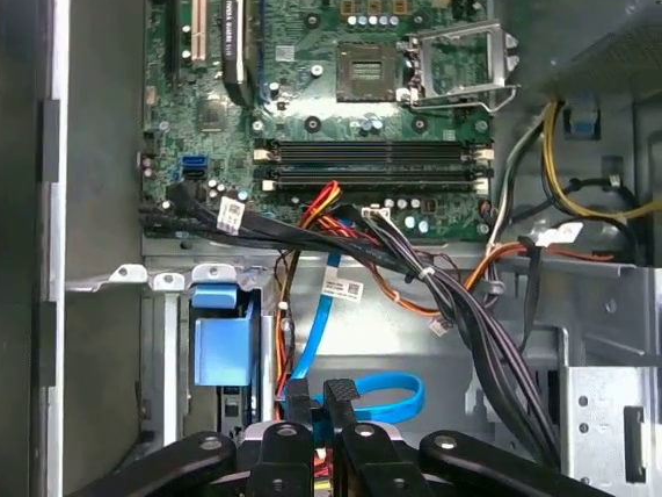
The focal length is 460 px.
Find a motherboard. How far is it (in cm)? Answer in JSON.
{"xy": [312, 62], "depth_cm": 32.6}
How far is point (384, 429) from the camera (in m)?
0.117
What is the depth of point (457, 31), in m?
0.308
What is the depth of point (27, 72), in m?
0.169
